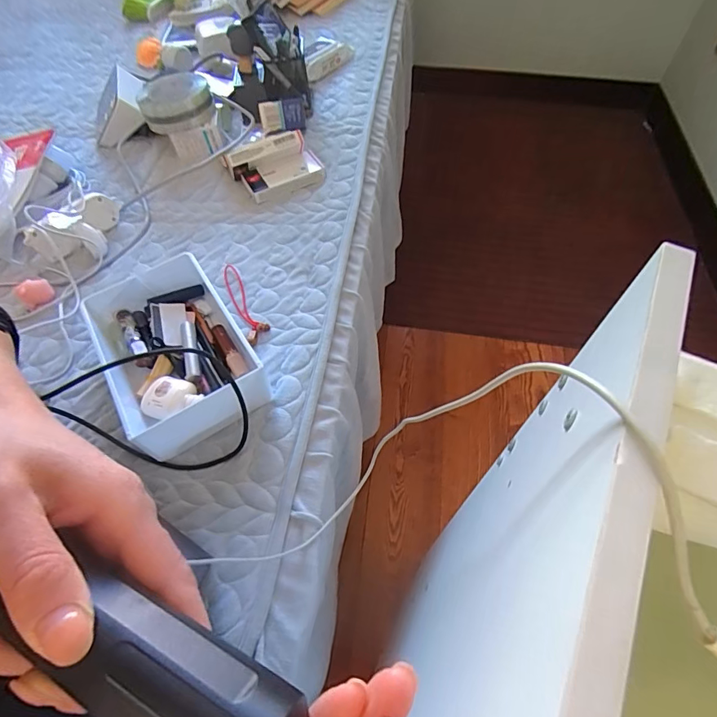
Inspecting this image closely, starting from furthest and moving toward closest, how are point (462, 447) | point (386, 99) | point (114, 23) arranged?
point (114, 23)
point (462, 447)
point (386, 99)

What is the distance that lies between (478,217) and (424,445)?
71.8cm

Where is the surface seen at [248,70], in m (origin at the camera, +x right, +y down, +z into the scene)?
(-0.196, -0.512, 0.801)

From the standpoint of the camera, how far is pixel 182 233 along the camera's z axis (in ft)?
2.318

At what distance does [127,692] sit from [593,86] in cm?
206.4

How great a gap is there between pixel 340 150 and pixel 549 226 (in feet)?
2.509

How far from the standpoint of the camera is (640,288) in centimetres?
20.7

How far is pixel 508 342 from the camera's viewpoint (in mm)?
1114

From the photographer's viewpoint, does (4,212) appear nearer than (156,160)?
Yes

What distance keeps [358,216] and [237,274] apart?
0.205 metres

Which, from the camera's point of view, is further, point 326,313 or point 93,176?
point 93,176

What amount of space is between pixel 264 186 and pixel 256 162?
0.038 metres

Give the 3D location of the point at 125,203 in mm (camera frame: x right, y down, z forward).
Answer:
(-385, -257, 748)

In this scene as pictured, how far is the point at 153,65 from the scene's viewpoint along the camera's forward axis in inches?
38.21

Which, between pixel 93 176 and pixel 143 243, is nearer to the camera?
pixel 143 243

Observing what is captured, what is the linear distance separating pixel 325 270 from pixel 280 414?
225mm

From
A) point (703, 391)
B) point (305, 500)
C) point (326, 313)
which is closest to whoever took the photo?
point (703, 391)

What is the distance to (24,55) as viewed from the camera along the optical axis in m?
1.008

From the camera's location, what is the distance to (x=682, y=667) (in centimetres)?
14.5

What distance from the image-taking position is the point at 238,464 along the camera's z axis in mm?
473

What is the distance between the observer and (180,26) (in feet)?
3.511

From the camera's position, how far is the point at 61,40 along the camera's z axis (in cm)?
105.1

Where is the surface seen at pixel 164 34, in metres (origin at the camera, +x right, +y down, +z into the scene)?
(-0.464, -0.775, 1.079)
